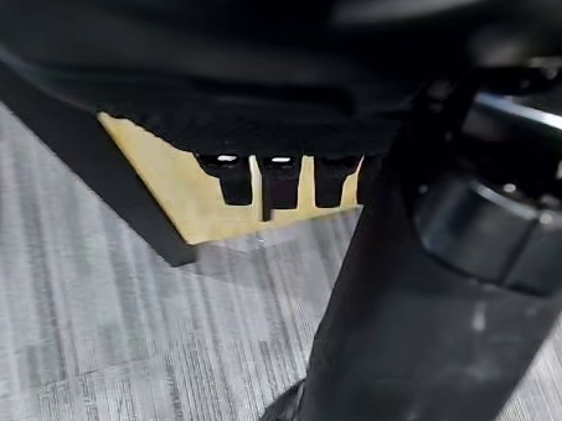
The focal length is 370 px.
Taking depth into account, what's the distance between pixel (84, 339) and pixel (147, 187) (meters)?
0.346 m

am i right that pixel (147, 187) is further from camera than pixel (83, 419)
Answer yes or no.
no

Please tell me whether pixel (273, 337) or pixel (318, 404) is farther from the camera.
pixel (273, 337)

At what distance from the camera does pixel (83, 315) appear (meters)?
0.592 m

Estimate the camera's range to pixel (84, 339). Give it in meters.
0.580 m

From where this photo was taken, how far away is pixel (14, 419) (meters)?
0.541 m

